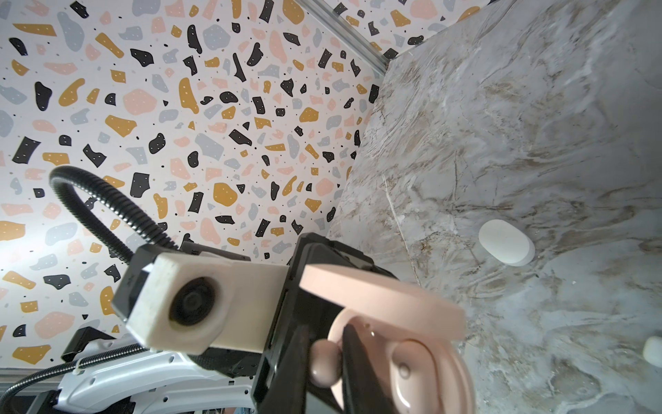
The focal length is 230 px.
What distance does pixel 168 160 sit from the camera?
0.567m

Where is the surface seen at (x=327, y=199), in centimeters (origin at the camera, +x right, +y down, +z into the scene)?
(0.4, -1.7, 76.0)

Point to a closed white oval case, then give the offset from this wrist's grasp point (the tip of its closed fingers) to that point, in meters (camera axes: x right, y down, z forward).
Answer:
(505, 247), offset (0.219, -0.002, 0.185)

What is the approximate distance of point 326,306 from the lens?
0.472 ft

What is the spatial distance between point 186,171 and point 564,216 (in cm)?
71.0

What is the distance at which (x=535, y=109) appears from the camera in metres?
0.325

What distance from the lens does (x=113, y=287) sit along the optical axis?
54.9 centimetres

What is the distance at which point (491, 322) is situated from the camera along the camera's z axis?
288mm

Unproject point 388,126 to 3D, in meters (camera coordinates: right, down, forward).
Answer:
(0.164, -0.193, 0.609)

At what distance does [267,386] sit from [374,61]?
823mm

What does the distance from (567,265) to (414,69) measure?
0.518m

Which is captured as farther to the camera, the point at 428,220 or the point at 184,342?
the point at 428,220

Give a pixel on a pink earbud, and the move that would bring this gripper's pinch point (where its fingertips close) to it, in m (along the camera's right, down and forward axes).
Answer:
(322,366), offset (0.000, 0.003, -0.013)

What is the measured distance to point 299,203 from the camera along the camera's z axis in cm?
72.1

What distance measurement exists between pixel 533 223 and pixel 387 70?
0.590 m

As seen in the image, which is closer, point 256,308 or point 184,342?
point 184,342

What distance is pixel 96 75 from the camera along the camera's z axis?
1.623 feet

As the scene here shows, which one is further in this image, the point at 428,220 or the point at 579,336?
the point at 428,220

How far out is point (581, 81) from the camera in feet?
0.955
